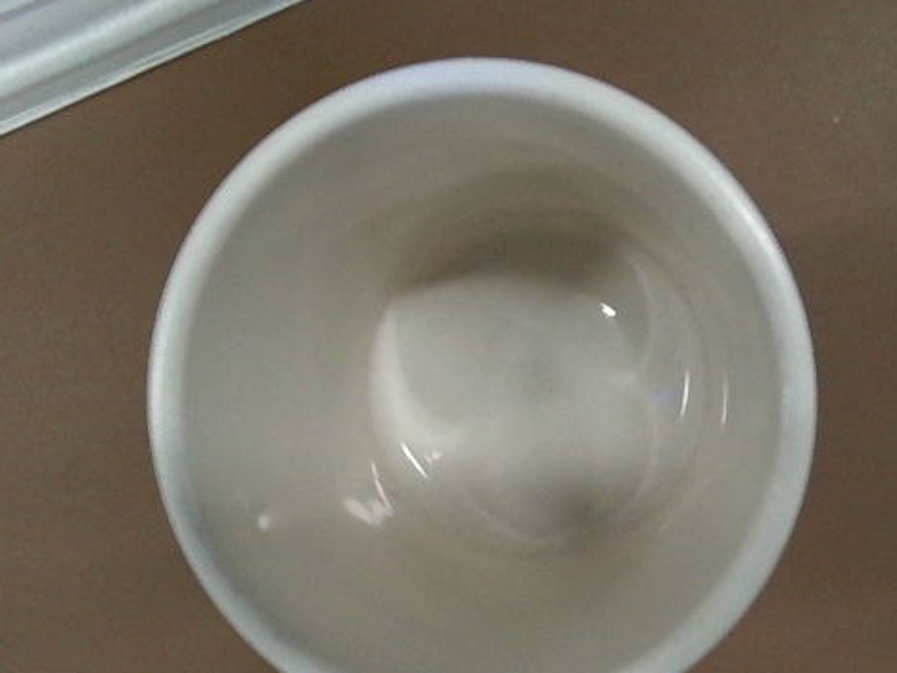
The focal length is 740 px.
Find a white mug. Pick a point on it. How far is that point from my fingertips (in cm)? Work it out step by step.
Where the fingertips would meet: pixel (492, 637), depth ≈ 16.4 cm
White mug: pixel (483, 359), depth ≈ 19.7 cm
Ahead = object depth − fingertip depth = 19.7 − 16.4 = 3.3 cm
Right of the fingertips ≈ -0.4 cm
Down from the fingertips ≈ -6.2 cm
Total distance = √(ahead² + right² + down²) = √(3.3² + (-0.4)² + (-6.2)²) = 7.0 cm
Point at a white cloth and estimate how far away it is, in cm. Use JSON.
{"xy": [52, 0], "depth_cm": 28.2}
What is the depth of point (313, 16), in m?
0.278
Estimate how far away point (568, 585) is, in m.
0.163
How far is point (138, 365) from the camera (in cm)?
29.9
